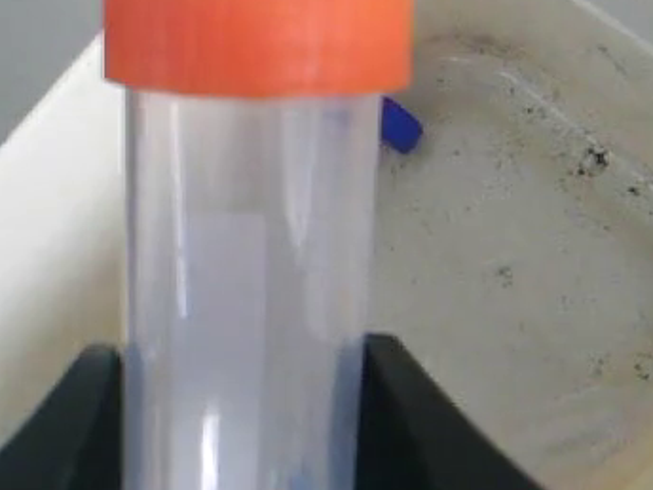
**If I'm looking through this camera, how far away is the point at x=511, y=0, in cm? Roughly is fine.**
27 cm

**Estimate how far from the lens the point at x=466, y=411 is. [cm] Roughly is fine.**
34 cm

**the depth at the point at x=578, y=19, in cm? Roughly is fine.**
26 cm

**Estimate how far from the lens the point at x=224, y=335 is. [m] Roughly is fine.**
0.09 m

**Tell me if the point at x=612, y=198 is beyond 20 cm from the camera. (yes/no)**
Yes

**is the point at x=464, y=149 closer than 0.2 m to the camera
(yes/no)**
No

